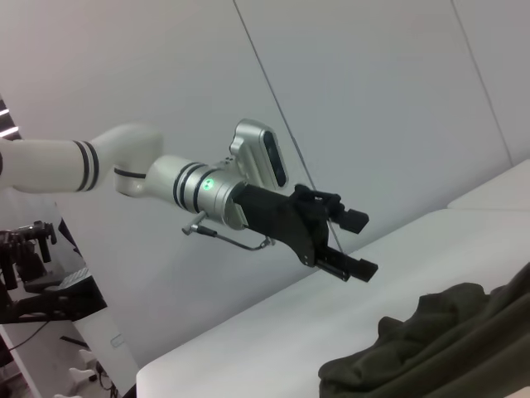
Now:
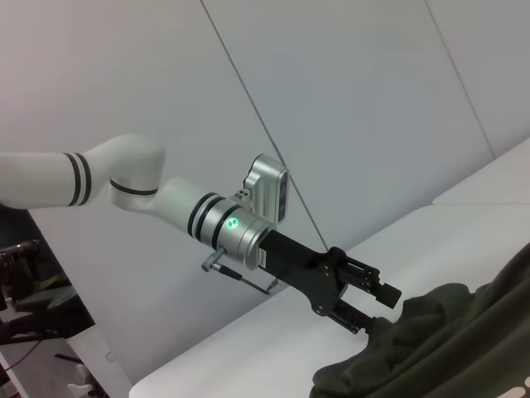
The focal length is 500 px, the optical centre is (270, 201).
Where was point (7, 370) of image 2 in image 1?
[11, 349]
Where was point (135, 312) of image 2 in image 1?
[146, 296]
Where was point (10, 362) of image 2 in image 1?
[14, 342]
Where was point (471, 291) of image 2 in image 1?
[486, 292]
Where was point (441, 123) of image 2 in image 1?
[461, 126]
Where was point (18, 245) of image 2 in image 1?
[31, 227]
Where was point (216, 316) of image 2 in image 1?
[226, 305]
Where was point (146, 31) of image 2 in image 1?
[174, 18]
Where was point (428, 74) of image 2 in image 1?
[451, 77]
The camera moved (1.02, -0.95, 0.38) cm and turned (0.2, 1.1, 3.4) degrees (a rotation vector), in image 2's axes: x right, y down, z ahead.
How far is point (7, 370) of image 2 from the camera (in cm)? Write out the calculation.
Match in image 1: (11, 349)
Lens distortion: small
Corrected for the turn = (11, 349) rotated by (-0.2, -1.1, -3.4) degrees = (8, 368)
Disparity in y = 368 - 370 = -2 px, too small to triangulate
Estimated depth: about 293.8 cm
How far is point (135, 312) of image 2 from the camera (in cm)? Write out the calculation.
Match in image 1: (146, 296)
Lens distortion: small
Corrected for the turn = (146, 296) rotated by (-0.2, -1.1, -3.4) degrees = (142, 306)
Disparity in x = 142 - 135 = 7 px, too small to triangulate
Estimated depth: about 81.3 cm
